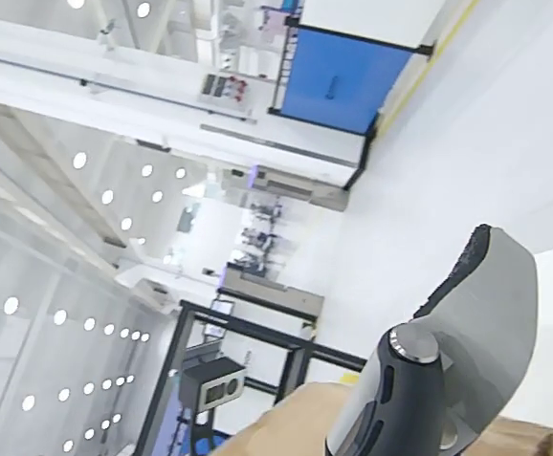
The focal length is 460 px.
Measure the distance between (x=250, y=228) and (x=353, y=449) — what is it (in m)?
5.283

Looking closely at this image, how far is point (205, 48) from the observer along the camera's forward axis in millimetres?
5427

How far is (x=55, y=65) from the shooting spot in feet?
11.847

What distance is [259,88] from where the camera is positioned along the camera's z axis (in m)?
4.413

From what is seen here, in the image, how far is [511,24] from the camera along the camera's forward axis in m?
2.192

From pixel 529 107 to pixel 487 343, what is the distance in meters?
2.055

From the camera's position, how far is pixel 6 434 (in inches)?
191.95

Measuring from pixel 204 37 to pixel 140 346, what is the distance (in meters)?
4.270

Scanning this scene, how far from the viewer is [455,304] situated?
93mm

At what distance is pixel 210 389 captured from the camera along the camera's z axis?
1.410 ft

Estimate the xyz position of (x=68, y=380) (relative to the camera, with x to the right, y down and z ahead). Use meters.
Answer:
(-2.706, 1.994, 5.583)

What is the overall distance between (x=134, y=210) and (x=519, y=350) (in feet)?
19.994

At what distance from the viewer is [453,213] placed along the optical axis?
2.260m

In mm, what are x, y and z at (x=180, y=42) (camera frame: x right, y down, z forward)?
(-1229, -2269, 5435)

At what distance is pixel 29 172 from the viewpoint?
466.9cm

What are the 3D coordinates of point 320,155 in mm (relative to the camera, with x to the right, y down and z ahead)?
(345, -655, 4316)
